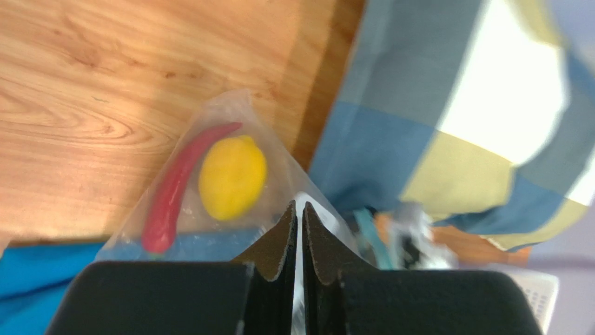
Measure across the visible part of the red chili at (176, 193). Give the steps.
True size ≈ 14.3 cm
Edge pixels: (144, 249), (216, 126)
Size in the image = √((216 − 144)² + (249 − 126)²) = 143 px
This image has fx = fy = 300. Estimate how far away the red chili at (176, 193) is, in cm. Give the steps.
Distance from the camera = focal length × true size / size in the image = 300 × 14.3 / 143 = 30.0 cm
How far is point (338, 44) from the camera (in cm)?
39.3
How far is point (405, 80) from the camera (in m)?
0.294
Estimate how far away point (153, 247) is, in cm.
29.5
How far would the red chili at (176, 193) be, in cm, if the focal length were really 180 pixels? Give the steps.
Distance from the camera = focal length × true size / size in the image = 180 × 14.3 / 143 = 18.0 cm
